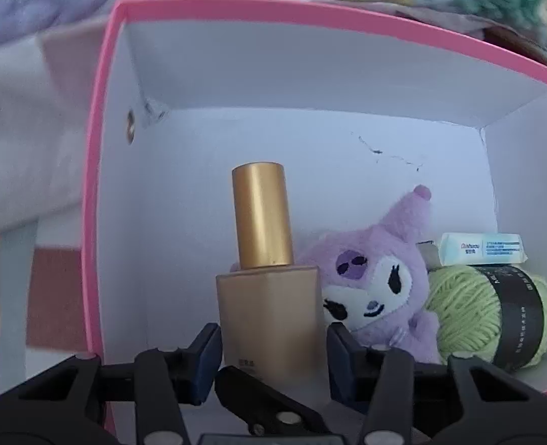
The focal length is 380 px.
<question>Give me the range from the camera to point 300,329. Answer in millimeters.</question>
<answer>142 mm.</answer>
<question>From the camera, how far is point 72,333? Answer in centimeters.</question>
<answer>21.1 cm.</answer>
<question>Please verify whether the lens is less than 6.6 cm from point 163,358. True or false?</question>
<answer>False.</answer>
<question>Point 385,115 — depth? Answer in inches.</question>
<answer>10.8 in.</answer>
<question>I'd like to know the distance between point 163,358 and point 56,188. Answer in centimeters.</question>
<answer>17.4 cm.</answer>
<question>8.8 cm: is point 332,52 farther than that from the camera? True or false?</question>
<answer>True.</answer>
